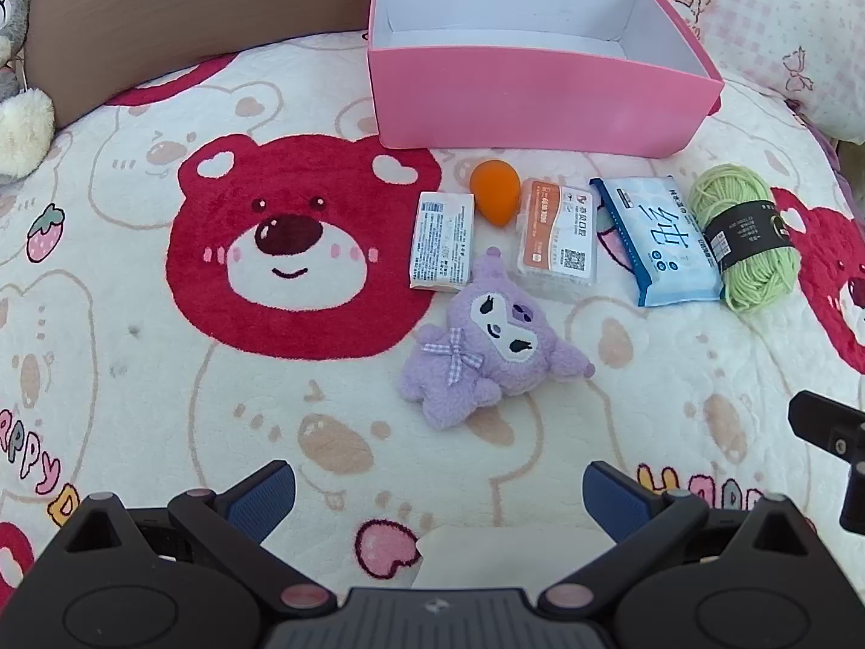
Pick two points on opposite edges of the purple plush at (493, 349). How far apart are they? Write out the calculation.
Actual size: about 9.6 cm
Endpoints: (422, 408), (542, 310)
Size in pixels = sqrt((542 - 422)^2 + (408 - 310)^2) = 155 px
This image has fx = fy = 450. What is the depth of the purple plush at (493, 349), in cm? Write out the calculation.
Depth = focal length * actual size / size in pixels = 450 * 9.6 / 155 = 27.9 cm
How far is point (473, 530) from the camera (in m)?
0.254
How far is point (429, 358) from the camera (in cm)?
26.9
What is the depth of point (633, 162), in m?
0.358
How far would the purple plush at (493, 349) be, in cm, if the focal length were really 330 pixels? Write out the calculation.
Depth = focal length * actual size / size in pixels = 330 * 9.6 / 155 = 20.4 cm
